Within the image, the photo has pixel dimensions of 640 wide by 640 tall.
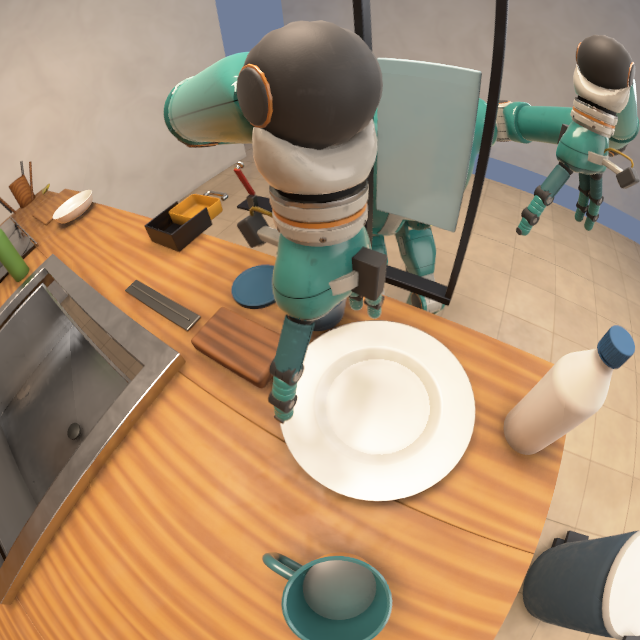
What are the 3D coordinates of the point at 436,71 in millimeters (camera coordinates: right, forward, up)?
(125, 252, 266)

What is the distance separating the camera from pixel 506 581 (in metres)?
0.230

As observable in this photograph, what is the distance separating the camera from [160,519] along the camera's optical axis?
1.020 ft

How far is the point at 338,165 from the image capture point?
14.6cm

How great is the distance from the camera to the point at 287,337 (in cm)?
22.6

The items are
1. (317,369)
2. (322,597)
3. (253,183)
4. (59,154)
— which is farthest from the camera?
(253,183)

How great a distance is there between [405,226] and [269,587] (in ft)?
3.371

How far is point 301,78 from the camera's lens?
10.4cm

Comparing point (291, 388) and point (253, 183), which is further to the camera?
point (253, 183)

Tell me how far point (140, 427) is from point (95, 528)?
0.171 m

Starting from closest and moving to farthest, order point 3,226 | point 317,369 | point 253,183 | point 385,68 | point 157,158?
point 385,68, point 317,369, point 3,226, point 157,158, point 253,183

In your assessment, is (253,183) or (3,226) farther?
(253,183)

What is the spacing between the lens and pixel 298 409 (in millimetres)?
383

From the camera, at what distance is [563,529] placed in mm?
843

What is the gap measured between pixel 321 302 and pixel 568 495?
150.5 centimetres

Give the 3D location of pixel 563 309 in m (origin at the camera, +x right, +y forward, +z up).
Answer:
(1.479, 1.541, 0.064)

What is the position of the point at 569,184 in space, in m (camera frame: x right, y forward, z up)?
(2.741, 2.520, 1.489)

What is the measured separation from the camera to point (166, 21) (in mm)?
1584

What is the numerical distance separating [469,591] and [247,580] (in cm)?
24.9

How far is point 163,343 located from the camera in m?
0.454

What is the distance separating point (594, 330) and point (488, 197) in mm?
1456

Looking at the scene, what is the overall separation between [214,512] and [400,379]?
0.959 feet
